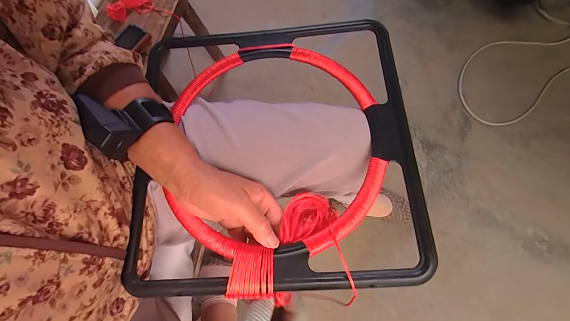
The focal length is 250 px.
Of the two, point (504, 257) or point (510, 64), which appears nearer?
point (504, 257)

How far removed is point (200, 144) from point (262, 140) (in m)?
0.07

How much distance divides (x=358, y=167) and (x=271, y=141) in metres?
0.11

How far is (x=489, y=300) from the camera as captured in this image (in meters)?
0.69

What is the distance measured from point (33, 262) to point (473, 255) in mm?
923

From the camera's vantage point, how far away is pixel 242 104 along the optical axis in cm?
32.7

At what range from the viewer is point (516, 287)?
714mm

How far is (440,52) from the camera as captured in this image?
3.399 ft

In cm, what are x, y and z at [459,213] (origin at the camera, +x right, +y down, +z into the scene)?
(53.0, 16.1, 76.5)

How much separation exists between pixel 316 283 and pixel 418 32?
1158mm

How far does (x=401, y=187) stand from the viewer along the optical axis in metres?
0.81

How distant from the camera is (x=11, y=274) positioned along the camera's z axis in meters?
0.17

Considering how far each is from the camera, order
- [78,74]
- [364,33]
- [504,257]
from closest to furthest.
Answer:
[78,74]
[364,33]
[504,257]

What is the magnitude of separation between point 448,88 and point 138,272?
1157 millimetres

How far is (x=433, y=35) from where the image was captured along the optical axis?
1046 millimetres

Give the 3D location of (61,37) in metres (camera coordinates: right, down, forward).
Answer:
(-0.219, -0.121, 0.247)

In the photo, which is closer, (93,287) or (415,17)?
(93,287)

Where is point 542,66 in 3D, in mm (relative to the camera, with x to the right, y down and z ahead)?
(932, -339, 911)

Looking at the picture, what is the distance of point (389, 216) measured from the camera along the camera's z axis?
28.36 inches

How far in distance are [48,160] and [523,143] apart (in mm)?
1162

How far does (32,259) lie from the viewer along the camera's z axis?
0.588ft

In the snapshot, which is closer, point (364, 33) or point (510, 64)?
point (364, 33)

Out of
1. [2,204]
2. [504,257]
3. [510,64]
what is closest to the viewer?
[2,204]
